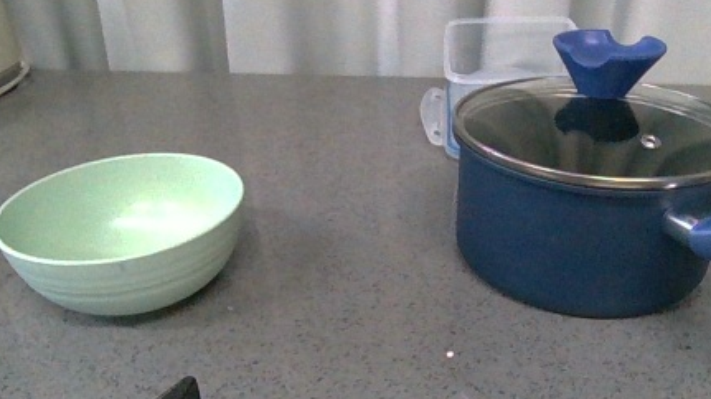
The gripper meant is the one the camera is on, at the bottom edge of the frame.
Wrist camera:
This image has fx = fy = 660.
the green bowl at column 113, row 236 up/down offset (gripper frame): down 13.7 centimetres
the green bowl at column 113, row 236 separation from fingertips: 38.3 centimetres
